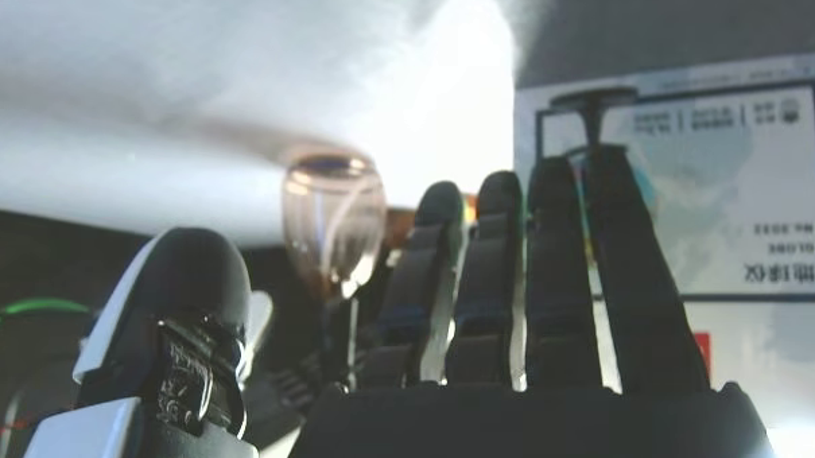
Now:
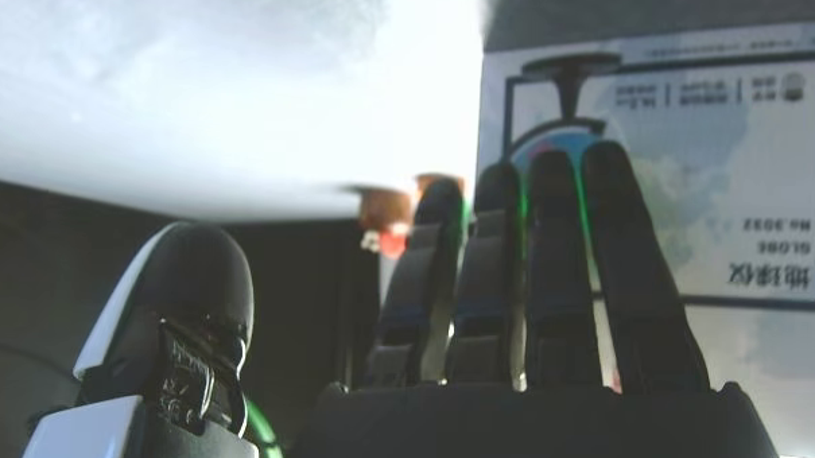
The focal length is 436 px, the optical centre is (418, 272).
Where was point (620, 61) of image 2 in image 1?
[637, 93]
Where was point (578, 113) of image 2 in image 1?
[602, 140]
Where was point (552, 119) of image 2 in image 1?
[579, 145]
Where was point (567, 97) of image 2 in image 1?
[591, 126]
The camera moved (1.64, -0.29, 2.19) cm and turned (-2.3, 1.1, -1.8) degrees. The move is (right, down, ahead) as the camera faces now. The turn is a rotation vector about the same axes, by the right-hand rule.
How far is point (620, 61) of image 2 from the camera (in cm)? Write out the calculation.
Same point in image 1: (637, 93)
Lens distortion: small
With the camera's turn undone = (637, 93) rotated by (2.3, -1.1, 1.8) degrees = (636, 81)
Shift in y = 81 − 61 = 20 px
Pixels from centre = 81 − 272 = -191 px
Depth = (focal length × move down − pixels from centre × move ahead) ÷ shift = (436 × (-0.29) − (-191) × 2.19) ÷ 20 = (-126.44 − (-418.29)) ÷ 20 = 291.85 ÷ 20 = 14.6 cm
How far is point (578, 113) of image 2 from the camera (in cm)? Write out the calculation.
Same point in image 1: (602, 140)
Lens distortion: small
With the camera's turn undone = (602, 140) rotated by (2.3, -1.1, 1.8) degrees = (599, 128)
Shift in x = 599 − 578 = 21 px
Pixels from centre = 599 − 418 = 181 px
Depth = (focal length × move right − pixels from centre × move ahead) ÷ shift = (436 × 1.64 − 181 × 2.19) ÷ 21 = (715.04 − 396.39) ÷ 21 = 318.65 ÷ 21 = 15.2 cm
